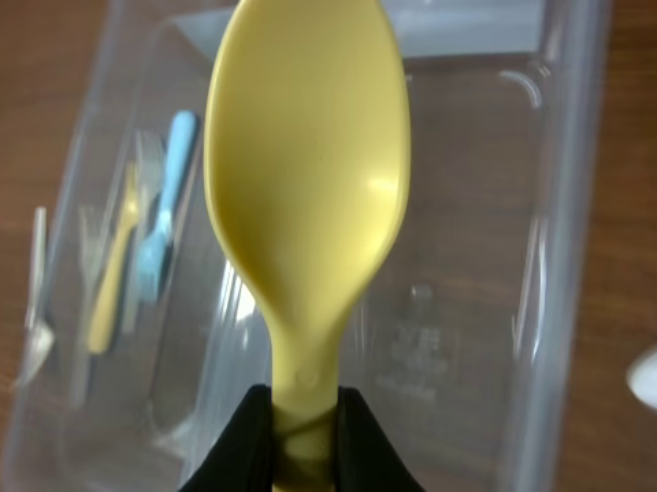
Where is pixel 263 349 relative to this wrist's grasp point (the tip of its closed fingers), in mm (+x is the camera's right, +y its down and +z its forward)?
(-39, 36, 207)

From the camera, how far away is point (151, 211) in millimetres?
354

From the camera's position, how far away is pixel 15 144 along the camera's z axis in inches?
17.58

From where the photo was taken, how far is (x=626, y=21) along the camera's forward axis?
0.852ft

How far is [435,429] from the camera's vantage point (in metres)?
0.254

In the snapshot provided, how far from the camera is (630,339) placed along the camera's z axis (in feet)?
0.759

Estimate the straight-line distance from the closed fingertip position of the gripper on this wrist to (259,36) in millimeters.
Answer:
81

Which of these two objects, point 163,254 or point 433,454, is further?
point 163,254

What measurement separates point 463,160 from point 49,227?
0.369m

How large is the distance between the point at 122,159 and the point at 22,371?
0.211 meters

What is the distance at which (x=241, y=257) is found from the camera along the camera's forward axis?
91mm

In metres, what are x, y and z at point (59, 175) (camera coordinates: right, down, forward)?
(-0.259, -0.068, 0.411)

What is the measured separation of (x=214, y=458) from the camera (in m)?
0.063

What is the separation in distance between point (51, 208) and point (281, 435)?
0.420 m

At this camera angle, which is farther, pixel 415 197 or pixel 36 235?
pixel 36 235

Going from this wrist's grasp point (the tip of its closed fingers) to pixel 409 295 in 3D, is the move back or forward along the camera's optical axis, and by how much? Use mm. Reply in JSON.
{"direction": "forward", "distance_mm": 178}

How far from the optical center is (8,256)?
0.417 metres

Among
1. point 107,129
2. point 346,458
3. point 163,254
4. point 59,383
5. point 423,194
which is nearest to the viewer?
point 346,458

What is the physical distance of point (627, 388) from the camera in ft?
0.748

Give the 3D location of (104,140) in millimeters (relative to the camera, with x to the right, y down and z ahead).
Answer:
(-207, -98, 397)

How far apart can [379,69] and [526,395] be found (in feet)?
0.689

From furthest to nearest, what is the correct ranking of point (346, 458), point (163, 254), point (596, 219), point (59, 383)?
point (59, 383) → point (163, 254) → point (596, 219) → point (346, 458)

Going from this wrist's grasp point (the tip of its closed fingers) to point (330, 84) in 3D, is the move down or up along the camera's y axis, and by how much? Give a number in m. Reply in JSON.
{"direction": "up", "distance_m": 0.070}

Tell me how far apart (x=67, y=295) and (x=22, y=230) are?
0.099m

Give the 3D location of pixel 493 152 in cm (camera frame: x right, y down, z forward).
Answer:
(9.9, -5.6, 27.1)

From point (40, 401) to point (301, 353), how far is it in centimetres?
38.9
